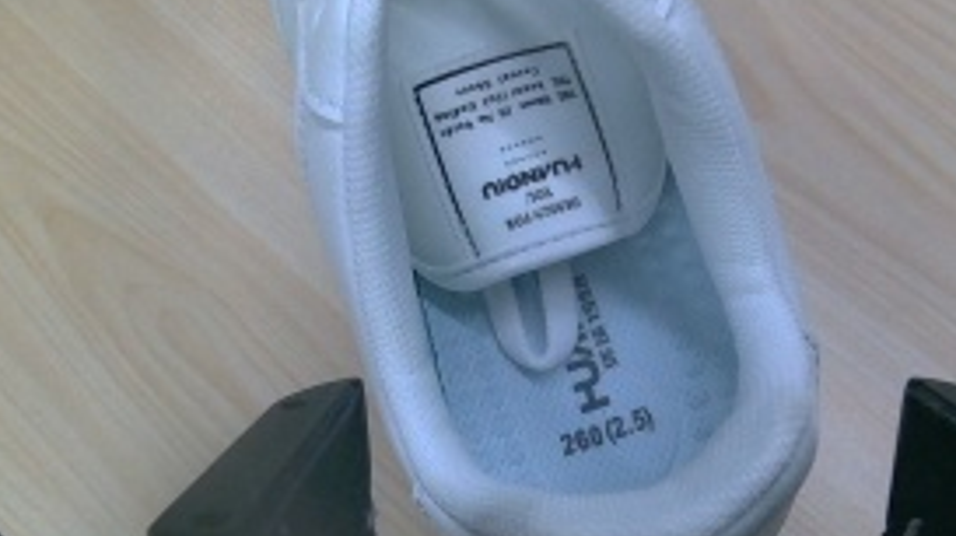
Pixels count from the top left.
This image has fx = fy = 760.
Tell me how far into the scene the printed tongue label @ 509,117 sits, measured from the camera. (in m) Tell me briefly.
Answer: 0.158 m from the camera.
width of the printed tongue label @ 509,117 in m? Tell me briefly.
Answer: It measures about 0.034 m.
